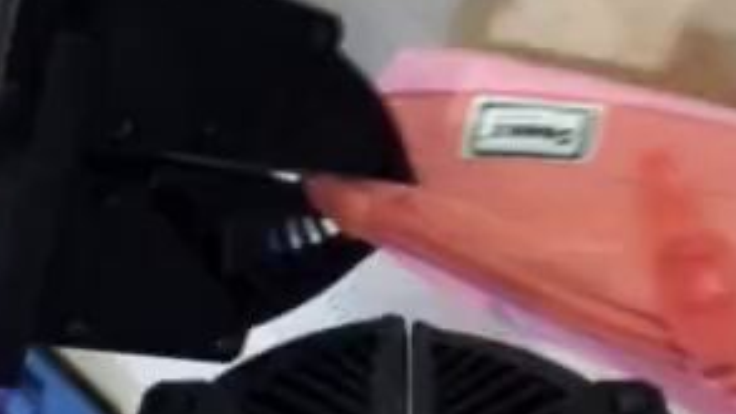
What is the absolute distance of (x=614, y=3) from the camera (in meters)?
0.27

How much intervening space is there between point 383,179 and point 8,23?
10.0 cm

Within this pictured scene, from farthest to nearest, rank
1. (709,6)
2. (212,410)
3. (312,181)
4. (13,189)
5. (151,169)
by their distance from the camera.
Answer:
(709,6) > (312,181) > (151,169) > (13,189) > (212,410)

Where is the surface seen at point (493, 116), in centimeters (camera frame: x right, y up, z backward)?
(3.5, 2.5, -26.0)

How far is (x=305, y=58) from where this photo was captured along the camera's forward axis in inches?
8.19

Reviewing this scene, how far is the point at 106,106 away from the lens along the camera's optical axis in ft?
0.62

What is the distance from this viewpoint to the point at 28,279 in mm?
180

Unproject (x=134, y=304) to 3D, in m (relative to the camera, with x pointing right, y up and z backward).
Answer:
(-0.052, -0.022, -0.205)

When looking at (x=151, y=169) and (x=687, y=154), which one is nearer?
(x=151, y=169)

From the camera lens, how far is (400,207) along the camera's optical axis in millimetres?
225

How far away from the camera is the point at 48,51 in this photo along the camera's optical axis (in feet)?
0.56

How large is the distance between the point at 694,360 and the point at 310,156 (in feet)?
0.33

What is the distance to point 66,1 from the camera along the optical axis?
176 millimetres

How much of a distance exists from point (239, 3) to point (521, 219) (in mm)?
86

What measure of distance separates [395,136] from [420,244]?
0.03 metres

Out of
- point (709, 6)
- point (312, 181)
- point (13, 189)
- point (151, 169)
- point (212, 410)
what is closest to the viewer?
point (212, 410)

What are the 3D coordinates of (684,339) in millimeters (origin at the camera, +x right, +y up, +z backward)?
(71, -30, -202)

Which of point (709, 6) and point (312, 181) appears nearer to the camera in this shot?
point (312, 181)

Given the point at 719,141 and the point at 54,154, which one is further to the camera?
the point at 719,141

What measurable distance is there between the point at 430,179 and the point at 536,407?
0.11 meters

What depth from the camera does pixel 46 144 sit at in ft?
0.57

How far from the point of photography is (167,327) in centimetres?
21.0

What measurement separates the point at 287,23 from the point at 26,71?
0.06 m
